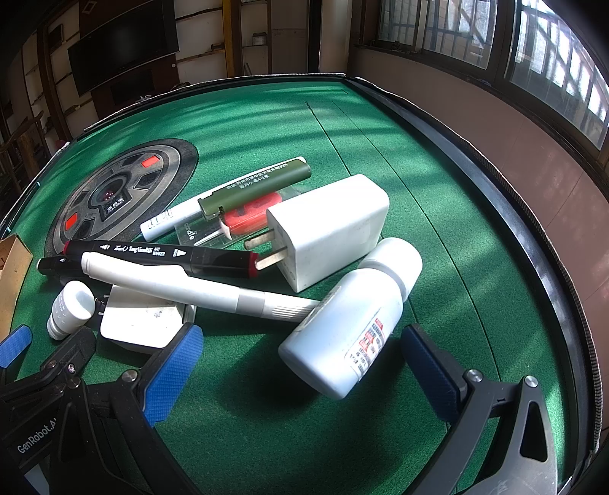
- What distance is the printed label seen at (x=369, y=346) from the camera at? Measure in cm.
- approximately 8.1cm
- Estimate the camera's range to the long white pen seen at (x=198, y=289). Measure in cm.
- approximately 9.6cm
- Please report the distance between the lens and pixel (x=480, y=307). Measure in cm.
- approximately 12.0cm
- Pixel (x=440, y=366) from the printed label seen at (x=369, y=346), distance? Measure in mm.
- approximately 30mm
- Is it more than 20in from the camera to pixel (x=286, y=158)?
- no
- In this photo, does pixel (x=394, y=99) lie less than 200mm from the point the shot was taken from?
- no
